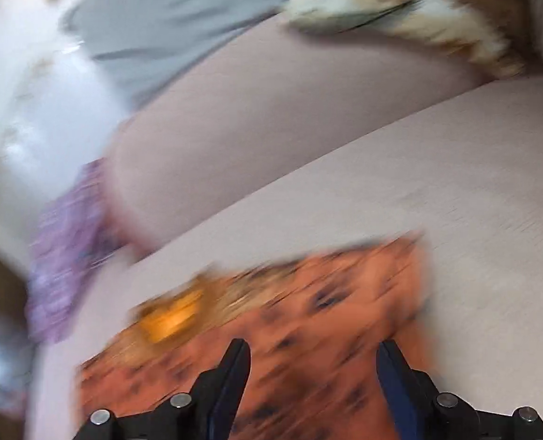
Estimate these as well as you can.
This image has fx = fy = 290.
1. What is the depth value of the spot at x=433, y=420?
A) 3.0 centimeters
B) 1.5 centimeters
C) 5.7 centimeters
C
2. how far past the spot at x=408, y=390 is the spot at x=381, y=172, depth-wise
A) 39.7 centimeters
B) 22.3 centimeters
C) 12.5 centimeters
B
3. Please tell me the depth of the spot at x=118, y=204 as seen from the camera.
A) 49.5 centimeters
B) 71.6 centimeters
A
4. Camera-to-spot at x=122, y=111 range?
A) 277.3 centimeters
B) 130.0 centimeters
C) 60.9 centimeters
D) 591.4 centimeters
C
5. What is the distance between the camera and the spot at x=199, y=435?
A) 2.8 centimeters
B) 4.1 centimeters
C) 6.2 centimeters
C
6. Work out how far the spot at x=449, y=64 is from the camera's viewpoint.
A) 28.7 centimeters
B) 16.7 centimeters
A
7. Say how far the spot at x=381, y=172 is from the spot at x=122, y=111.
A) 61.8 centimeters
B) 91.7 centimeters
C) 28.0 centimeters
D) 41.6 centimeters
A
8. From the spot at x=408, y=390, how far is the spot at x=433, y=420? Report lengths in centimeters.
1.5 centimeters.
